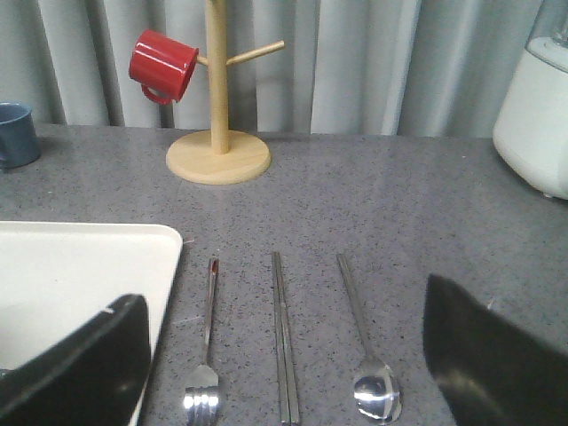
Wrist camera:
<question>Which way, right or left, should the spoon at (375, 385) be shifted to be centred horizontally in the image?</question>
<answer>Left</answer>
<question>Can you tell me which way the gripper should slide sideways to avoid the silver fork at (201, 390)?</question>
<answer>Right</answer>
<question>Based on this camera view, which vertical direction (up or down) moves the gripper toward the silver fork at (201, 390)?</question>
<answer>Down</answer>
